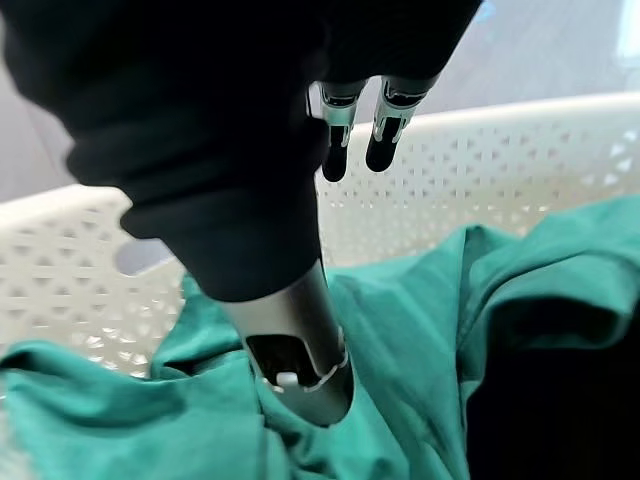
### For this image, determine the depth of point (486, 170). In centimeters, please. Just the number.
24.8

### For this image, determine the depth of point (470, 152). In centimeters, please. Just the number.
24.8

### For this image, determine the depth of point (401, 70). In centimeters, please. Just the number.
8.7

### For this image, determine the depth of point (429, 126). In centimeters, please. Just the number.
25.4

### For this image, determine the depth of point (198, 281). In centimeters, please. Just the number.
6.5

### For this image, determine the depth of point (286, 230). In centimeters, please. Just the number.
5.8

